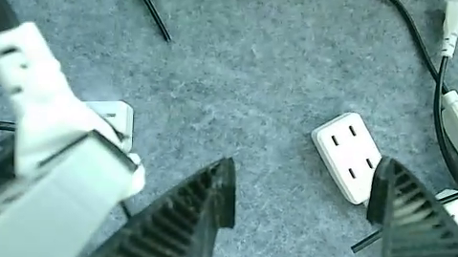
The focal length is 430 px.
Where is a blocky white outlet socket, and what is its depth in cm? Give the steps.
Location: (349, 156)
Endpoints: (329, 171), (376, 146)
Span in the image = √((376 - 329)² + (171 - 146)²) = 53 px
Real span ≈ 3.2 cm
Depth = focal length × real span / span in the image = 430 × 3.2 / 53 = 26.0 cm
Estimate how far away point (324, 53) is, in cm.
28.9
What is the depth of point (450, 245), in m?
0.09
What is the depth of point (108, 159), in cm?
9.6
